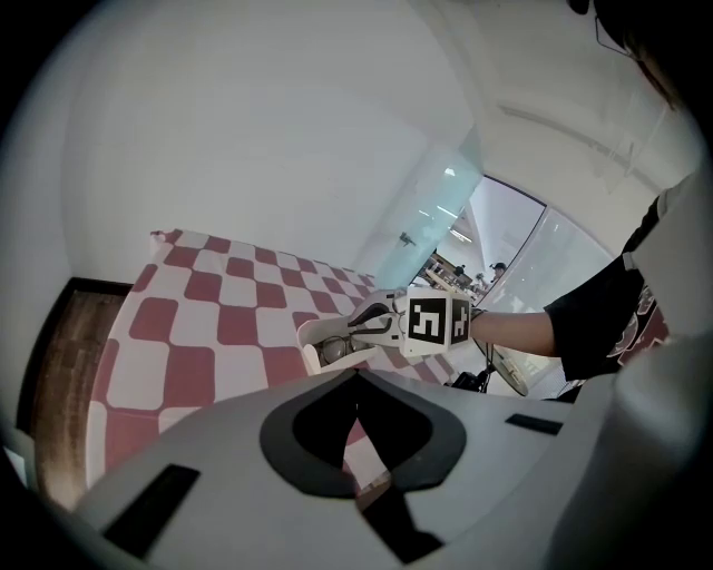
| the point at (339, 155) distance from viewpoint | 0.900 meters. |
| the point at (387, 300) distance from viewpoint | 0.269 meters. |
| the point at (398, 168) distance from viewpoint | 1.149 meters. |
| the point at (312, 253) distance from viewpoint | 1.283 meters. |
